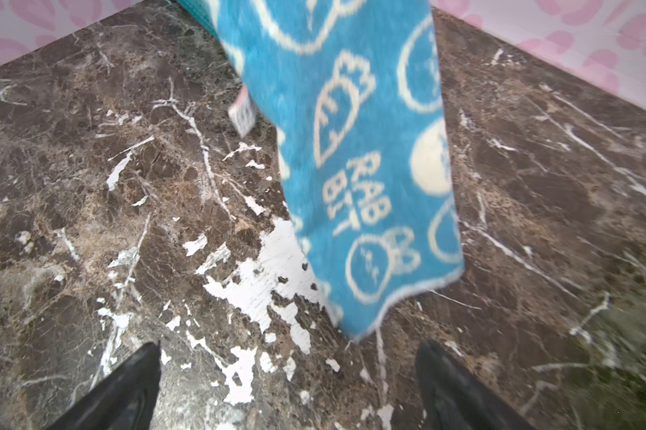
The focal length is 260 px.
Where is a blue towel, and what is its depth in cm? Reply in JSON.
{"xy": [333, 54], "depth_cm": 14.0}
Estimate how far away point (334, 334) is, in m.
0.22
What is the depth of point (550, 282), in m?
0.23
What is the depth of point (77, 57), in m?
0.38
